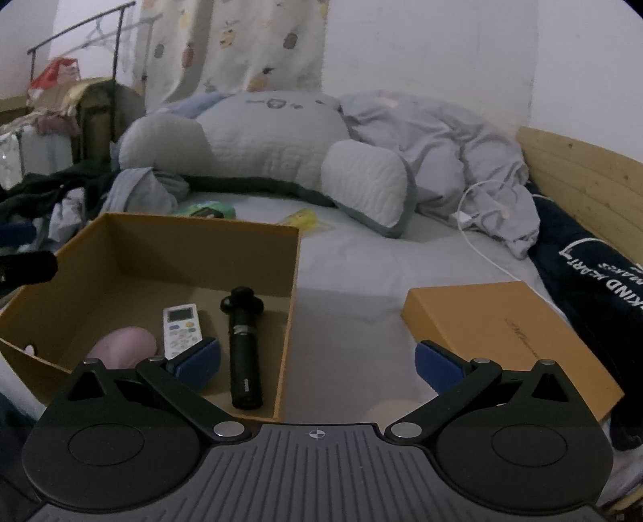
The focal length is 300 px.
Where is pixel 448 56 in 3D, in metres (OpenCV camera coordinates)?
(0.598, -1.004, 1.054)

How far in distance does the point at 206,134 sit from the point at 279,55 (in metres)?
0.819

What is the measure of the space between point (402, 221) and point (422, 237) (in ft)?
0.311

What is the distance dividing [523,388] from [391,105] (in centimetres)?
115.3

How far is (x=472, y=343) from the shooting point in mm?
315

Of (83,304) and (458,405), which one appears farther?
(83,304)

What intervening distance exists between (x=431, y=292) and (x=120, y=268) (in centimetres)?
45.9

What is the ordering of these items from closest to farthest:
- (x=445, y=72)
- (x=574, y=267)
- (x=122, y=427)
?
(x=122, y=427)
(x=574, y=267)
(x=445, y=72)

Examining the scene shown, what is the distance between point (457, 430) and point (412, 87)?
1.472 meters

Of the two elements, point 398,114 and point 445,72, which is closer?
point 398,114

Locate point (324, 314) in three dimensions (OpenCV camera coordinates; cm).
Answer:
(0.6, 6.0, 41.2)

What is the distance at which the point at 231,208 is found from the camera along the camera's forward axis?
0.575m

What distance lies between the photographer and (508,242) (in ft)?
2.317

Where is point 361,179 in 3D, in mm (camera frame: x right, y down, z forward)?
(90, -200, 637)

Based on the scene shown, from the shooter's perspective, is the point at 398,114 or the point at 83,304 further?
the point at 398,114

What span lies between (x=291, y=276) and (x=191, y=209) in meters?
0.297

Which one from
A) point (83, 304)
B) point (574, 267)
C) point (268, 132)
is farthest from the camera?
point (268, 132)

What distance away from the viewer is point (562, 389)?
6.0 centimetres

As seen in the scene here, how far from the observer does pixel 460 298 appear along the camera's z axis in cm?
39.0

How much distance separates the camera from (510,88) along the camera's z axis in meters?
1.064

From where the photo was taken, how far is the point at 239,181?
0.743 meters

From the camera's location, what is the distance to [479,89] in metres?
1.105

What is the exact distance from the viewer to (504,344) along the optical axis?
31.6 cm
